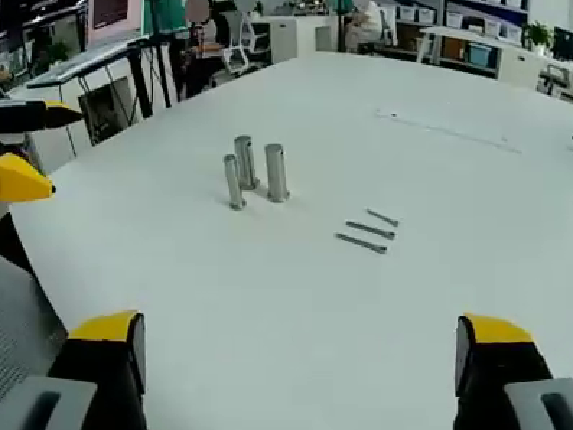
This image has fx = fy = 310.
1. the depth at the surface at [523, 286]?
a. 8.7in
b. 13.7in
a
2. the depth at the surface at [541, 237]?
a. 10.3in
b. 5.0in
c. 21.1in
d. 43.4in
a
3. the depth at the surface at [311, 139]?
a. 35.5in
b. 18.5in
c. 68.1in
b
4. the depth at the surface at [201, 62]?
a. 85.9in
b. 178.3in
a
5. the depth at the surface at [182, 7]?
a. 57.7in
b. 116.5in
a
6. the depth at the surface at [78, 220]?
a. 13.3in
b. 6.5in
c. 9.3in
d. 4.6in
a
